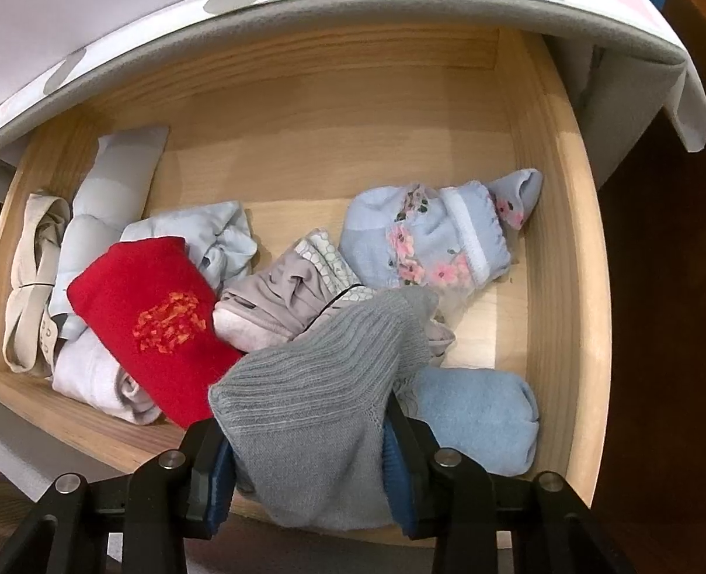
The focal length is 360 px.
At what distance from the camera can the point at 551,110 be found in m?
0.129

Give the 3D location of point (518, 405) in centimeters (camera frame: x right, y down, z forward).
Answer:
(7.0, 4.8, 13.3)

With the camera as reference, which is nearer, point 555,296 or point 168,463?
point 168,463

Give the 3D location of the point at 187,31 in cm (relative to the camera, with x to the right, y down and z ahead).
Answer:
(-5.5, -9.2, 9.3)

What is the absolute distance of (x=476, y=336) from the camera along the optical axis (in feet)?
0.594

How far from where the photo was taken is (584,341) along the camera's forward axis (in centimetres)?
10.8

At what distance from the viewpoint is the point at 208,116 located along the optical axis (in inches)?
9.91

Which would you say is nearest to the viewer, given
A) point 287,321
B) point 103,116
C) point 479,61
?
point 287,321

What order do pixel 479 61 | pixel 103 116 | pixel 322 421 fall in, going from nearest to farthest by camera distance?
pixel 322 421 → pixel 479 61 → pixel 103 116

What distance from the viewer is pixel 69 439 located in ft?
0.424

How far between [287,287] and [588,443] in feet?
0.455

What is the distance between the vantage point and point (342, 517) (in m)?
0.094

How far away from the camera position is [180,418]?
139 mm

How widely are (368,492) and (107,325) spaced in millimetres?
130

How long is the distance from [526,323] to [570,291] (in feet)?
0.193

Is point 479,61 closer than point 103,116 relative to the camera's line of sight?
Yes

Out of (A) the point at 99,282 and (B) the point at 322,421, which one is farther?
(A) the point at 99,282

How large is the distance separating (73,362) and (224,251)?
119mm

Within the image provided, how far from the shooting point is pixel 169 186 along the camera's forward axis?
0.241m

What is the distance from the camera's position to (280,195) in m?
0.221

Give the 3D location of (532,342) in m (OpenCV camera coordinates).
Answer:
(0.093, 0.027, 0.166)

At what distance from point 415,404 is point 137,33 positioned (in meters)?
0.188

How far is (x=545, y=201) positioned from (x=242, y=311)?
15.0 cm
